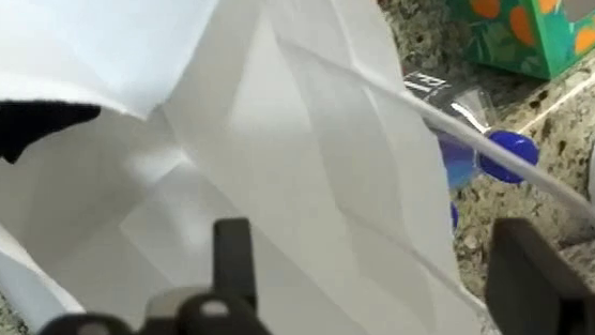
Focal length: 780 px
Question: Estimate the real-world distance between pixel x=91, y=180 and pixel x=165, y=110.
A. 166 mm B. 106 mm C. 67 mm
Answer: C. 67 mm

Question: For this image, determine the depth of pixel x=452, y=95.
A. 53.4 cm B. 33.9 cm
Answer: A. 53.4 cm

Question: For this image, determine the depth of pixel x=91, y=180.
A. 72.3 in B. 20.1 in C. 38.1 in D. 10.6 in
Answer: B. 20.1 in

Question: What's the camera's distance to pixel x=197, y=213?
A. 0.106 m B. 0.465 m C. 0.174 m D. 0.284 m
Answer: B. 0.465 m

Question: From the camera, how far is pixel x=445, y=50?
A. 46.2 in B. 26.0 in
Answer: B. 26.0 in

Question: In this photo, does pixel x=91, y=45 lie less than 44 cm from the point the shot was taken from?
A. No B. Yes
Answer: B. Yes

